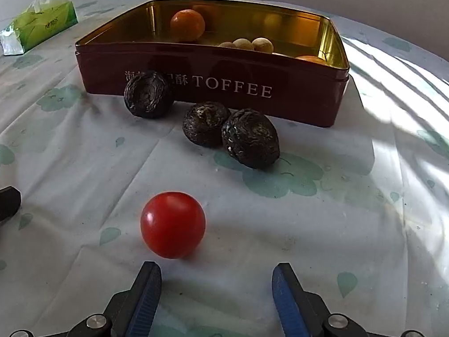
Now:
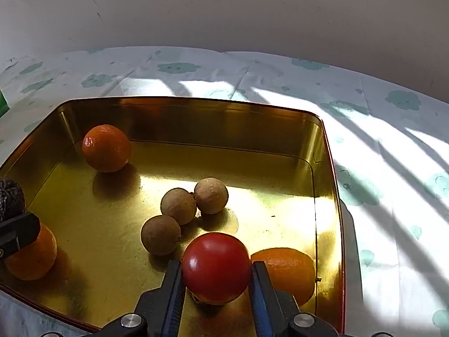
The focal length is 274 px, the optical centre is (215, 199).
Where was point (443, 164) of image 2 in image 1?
[426, 81]
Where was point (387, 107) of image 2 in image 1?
[382, 45]
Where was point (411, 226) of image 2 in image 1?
[395, 93]
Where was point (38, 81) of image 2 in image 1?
[98, 10]
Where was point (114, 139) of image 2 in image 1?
[194, 18]
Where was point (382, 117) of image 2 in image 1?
[378, 47]
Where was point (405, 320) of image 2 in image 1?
[396, 128]
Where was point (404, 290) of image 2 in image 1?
[392, 115]
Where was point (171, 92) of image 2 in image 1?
hidden
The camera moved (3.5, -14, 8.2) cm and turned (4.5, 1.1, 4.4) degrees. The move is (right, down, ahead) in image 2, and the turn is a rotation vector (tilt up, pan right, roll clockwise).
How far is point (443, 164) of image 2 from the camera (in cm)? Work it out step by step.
In image 1: (426, 81)
Lens distortion: too large to triangulate
Depth ≈ 22.8 cm
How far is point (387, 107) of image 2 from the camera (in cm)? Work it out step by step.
In image 1: (382, 45)
Lens distortion: too large to triangulate
Depth ≈ 30.0 cm
